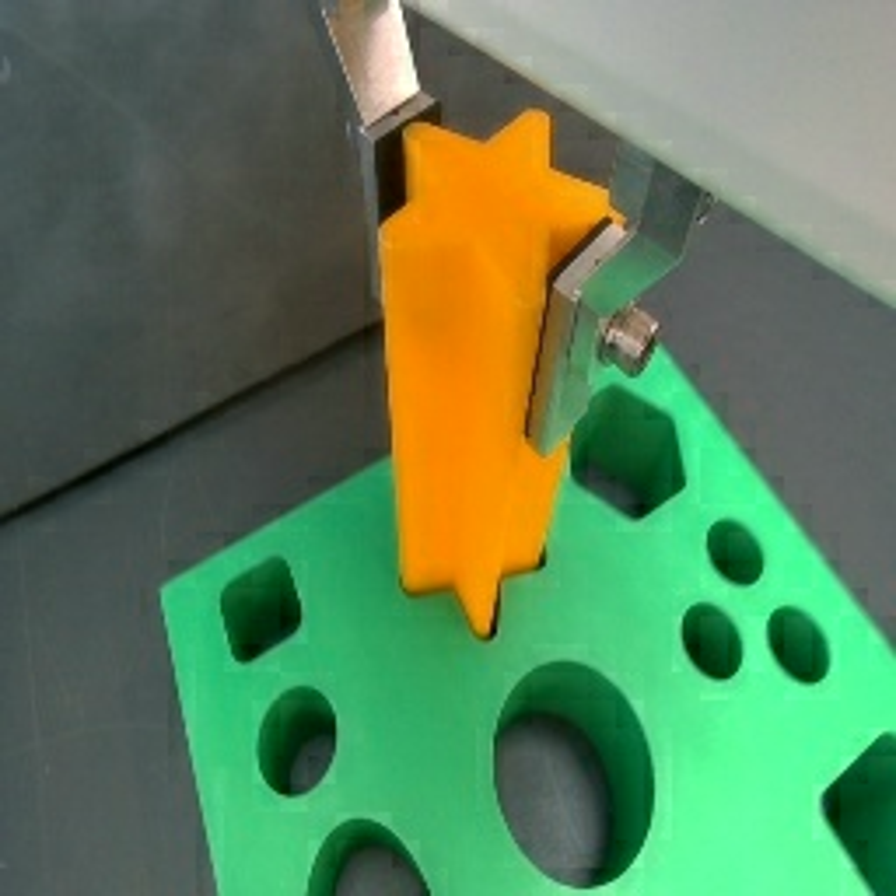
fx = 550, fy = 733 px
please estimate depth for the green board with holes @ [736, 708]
Looks like 0.181 metres.
